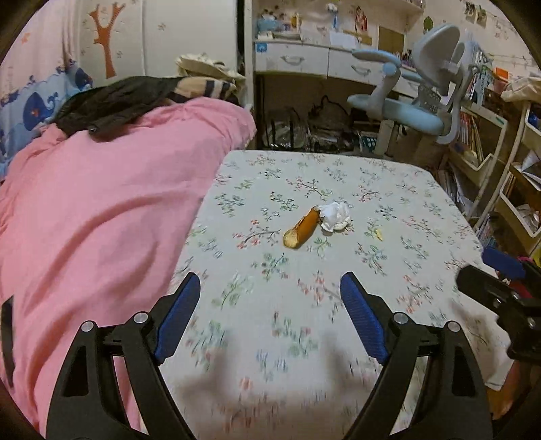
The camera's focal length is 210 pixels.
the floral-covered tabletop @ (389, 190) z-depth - 34.8 centimeters
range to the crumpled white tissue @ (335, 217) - 26.2 centimeters
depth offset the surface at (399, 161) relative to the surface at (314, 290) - 70.4 centimeters
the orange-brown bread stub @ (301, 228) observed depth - 25.1 centimeters
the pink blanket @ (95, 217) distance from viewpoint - 17.9 centimeters
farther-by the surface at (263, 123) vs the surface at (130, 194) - 114.3 centimeters
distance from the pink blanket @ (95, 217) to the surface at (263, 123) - 138.5 centimeters
